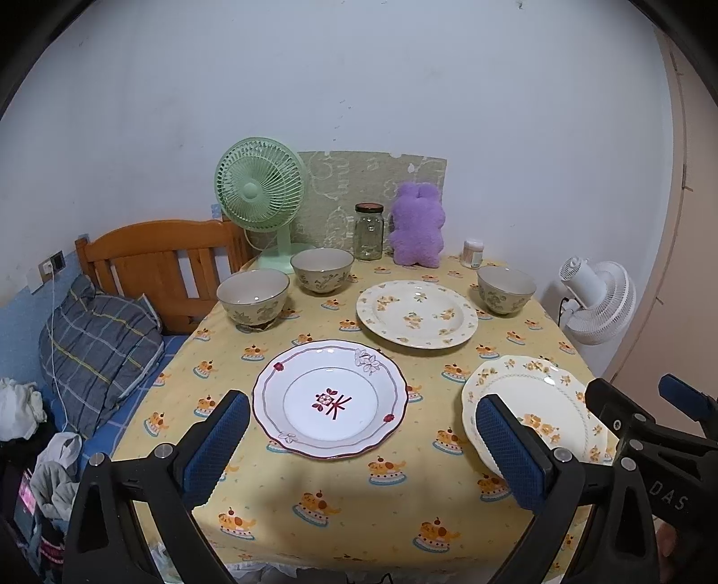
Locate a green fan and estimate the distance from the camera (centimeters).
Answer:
(259, 196), 49.2 centimeters

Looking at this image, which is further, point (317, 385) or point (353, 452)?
point (317, 385)

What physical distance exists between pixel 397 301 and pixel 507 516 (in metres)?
0.397

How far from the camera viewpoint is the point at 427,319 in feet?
1.561

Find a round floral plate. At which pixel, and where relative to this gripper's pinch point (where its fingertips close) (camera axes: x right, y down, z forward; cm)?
(416, 313), offset (9.8, -3.5, 36.0)

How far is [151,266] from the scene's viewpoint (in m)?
0.783

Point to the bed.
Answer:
(135, 404)

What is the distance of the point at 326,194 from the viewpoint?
697mm

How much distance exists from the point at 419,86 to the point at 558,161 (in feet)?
1.542

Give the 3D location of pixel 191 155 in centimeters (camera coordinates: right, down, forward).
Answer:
(-51.2, -47.5, 61.0)

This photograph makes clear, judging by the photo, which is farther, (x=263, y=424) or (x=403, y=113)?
(x=403, y=113)

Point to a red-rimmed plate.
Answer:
[330,396]

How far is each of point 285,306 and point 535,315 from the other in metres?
0.517

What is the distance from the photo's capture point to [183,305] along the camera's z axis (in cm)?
87.5

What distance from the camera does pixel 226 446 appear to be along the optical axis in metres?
0.085

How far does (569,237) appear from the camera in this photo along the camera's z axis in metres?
0.708

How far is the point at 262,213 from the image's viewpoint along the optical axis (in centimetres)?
52.0

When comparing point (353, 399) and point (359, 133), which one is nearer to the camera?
point (353, 399)

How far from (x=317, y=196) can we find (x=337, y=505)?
706mm

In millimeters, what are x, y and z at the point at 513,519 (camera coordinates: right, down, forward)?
(149, 203, 184)

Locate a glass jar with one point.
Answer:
(369, 232)

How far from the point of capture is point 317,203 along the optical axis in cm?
71.1

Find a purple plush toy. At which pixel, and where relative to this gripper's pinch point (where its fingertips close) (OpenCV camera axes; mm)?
(418, 224), offset (136, -251, 505)
